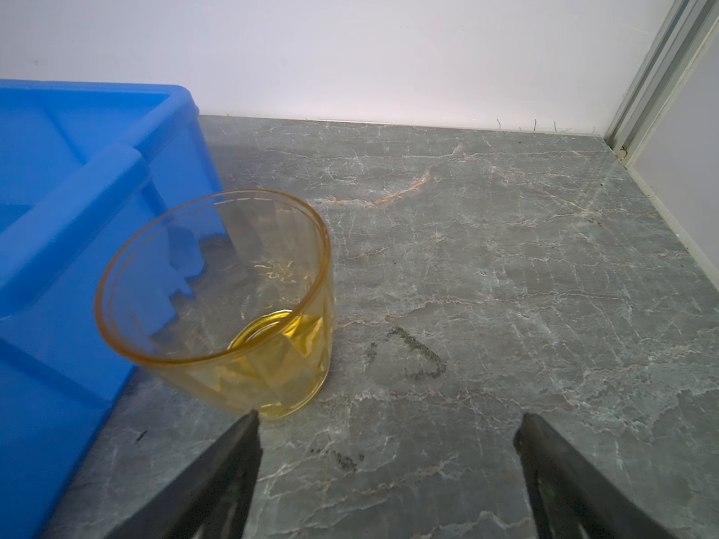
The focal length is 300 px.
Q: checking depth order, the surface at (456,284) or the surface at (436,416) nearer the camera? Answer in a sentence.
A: Out of the surface at (456,284) and the surface at (436,416), closest to the camera is the surface at (436,416).
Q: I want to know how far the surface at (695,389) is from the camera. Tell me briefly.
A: The scene depth at the surface at (695,389) is 16.1 cm.
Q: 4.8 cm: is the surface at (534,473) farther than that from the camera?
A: Yes
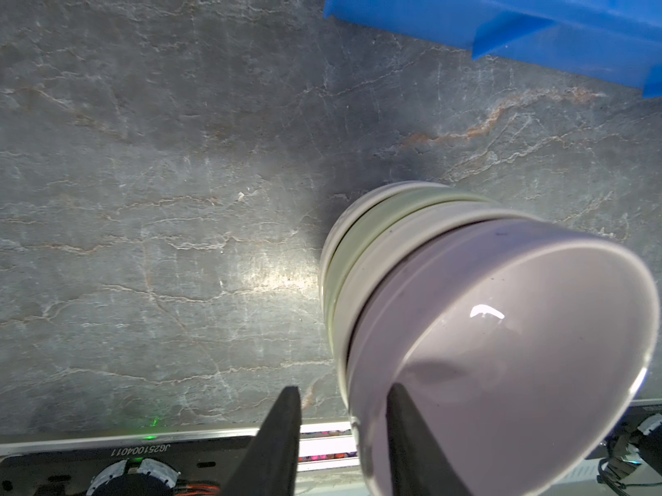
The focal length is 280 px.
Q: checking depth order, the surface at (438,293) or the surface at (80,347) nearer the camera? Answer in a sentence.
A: Out of the surface at (438,293) and the surface at (80,347), closest to the camera is the surface at (438,293).
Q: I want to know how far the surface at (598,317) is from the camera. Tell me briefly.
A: The scene depth at the surface at (598,317) is 10.9 cm.
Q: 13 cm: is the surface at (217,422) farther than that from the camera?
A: Yes
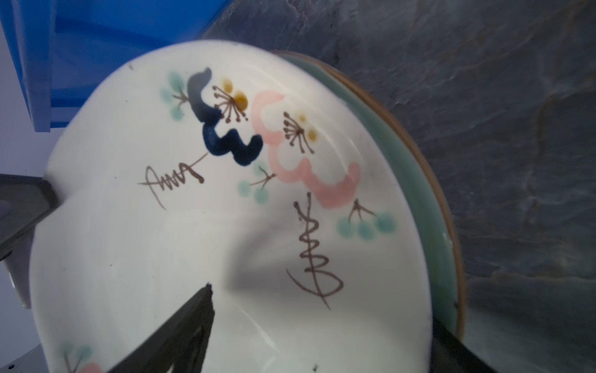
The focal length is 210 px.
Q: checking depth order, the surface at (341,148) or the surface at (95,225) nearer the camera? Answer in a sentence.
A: Out of the surface at (341,148) and the surface at (95,225), closest to the camera is the surface at (341,148).
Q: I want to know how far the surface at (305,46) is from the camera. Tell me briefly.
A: The scene depth at the surface at (305,46) is 12.1 cm.
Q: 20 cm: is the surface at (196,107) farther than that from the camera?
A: No
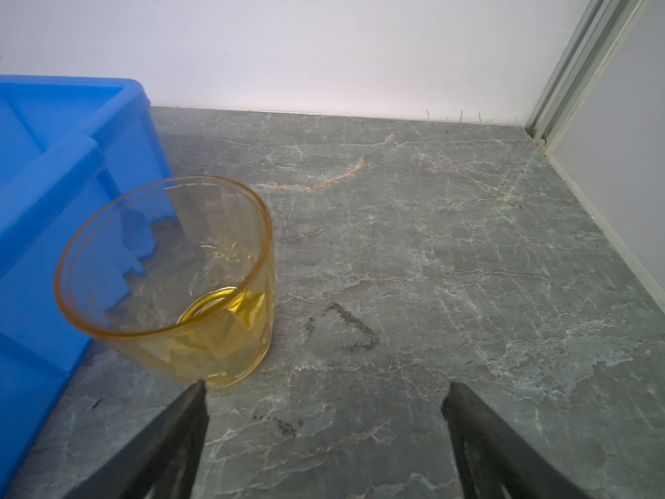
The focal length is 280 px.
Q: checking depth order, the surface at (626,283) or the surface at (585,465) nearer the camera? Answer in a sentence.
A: Out of the surface at (626,283) and the surface at (585,465), closest to the camera is the surface at (585,465).
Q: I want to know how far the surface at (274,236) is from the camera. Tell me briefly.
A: The scene depth at the surface at (274,236) is 24.2 cm.
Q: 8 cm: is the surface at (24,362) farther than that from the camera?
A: Yes
